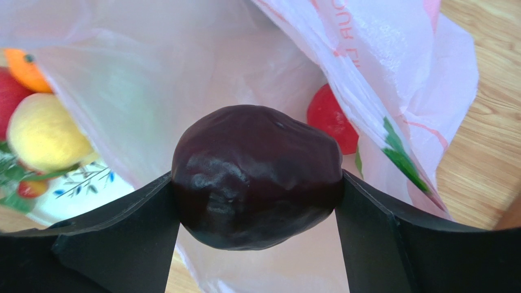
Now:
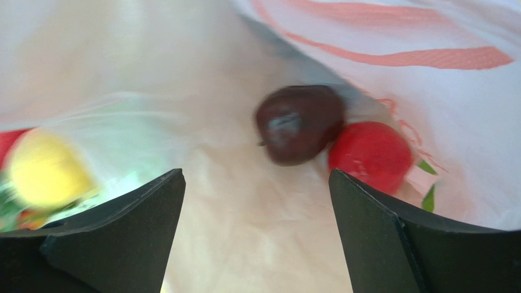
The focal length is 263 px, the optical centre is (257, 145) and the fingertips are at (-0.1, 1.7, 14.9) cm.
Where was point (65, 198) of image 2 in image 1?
[66, 159]
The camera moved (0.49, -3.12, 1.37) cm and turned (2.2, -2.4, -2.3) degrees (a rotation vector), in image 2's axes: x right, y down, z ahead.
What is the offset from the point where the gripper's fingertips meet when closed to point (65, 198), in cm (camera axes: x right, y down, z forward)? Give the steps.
Match in image 1: (66, 159)
Lens distortion: small
Without the rotation = (66, 159) rotated by (-2.2, 2.4, 2.3) degrees = (81, 161)
Disparity in y = 161 - 198 = -37 px
Pixels from centre = 161 - 145 = 16 px
Depth = (focal length · move down - pixels from centre · move ahead) / disparity = (263 · (-3.12) - 16 · 1.37) / (-37) = (-820.56 - 21.92) / (-37) = -842.48 / (-37) = 22.8 cm
Right of the camera ≈ -16.9 cm
Down from the camera ≈ 4.6 cm
Offset = (right, down, depth) - fingertips = (-16.9, 4.6, 22.8) - (-0.1, 1.7, 14.9) = (-16.8, 2.9, 7.9) cm
Between the fingers? no
